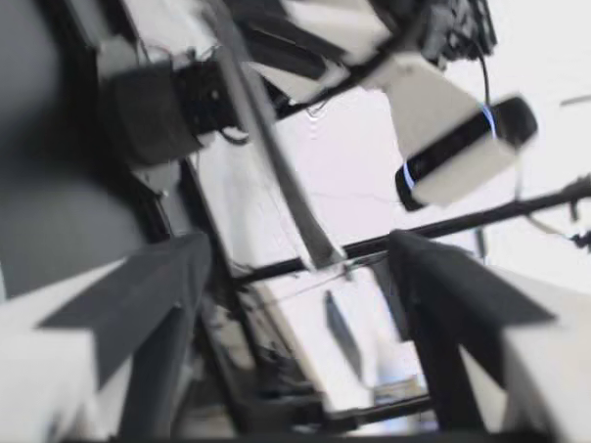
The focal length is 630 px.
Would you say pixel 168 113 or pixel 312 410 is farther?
pixel 312 410

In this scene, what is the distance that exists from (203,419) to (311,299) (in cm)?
78.7

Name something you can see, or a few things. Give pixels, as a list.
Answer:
- fork (277, 170)

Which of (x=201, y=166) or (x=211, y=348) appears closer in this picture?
(x=211, y=348)

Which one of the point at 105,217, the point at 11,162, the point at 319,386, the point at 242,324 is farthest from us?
the point at 319,386

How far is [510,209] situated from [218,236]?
1.516ft

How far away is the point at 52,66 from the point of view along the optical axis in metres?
0.668

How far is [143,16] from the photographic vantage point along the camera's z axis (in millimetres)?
995

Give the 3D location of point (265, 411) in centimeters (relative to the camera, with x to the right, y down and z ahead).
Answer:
(-4.8, 30.7, 101.3)

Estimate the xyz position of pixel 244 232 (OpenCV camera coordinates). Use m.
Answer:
(-0.096, 0.020, 1.177)

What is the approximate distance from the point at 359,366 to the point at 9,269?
1647mm

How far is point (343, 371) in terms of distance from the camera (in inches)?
69.03

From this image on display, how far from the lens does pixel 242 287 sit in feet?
3.467

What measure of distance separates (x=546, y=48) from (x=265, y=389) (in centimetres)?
75.9

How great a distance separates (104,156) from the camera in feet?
2.370

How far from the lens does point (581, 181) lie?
36.83 inches

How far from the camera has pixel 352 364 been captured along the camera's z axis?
191.6cm

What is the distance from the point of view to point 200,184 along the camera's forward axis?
998mm
